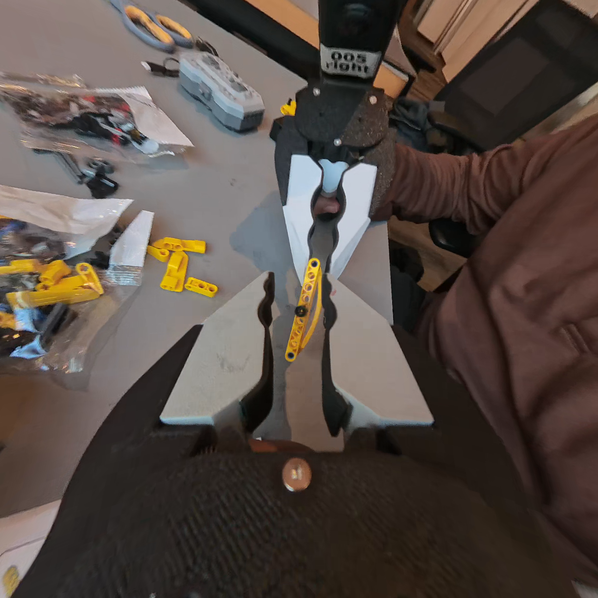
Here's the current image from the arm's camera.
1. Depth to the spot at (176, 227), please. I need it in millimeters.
Approximately 220 mm.
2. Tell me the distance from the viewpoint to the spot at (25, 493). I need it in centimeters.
Approximately 11.9 cm.
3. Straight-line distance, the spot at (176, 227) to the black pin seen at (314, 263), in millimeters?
Approximately 133 mm.
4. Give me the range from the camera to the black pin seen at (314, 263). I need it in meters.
Approximately 0.172 m.
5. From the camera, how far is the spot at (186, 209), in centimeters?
Approximately 23.3 cm.
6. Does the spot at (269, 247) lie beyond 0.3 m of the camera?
Nope.
